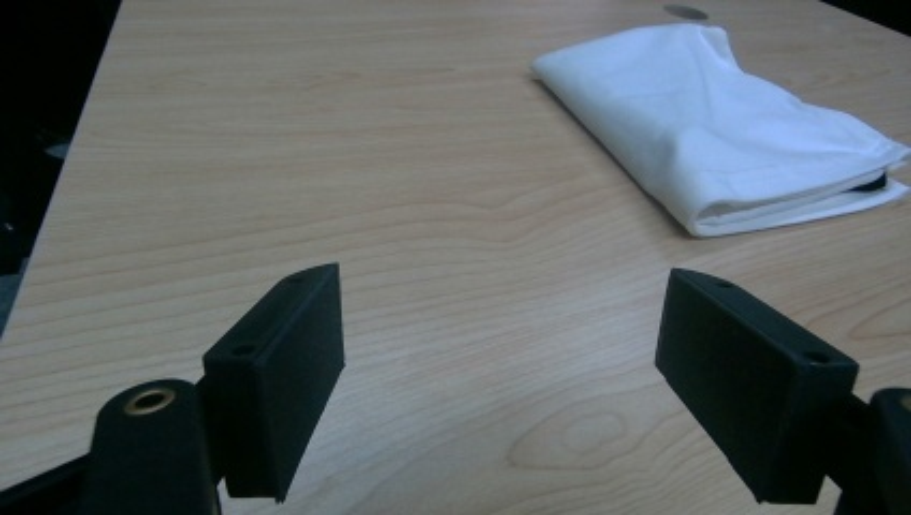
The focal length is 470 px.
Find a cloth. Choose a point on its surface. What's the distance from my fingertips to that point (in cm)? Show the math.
Where the fingertips would meet: at (495, 289), depth ≈ 11.4 cm
Cloth: at (750, 159), depth ≈ 24.8 cm
Forward = object depth − fingertip depth = 24.8 − 11.4 = 13.4 cm
Right of the fingertips ≈ 14.8 cm
Down from the fingertips ≈ -6.0 cm
Distance = √(forward² + right² + down²) = √(13.4² + 14.8² + (-6.0)²) = 20.8 cm
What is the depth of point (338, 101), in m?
0.301
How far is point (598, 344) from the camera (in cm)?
18.5
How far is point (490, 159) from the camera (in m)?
0.270
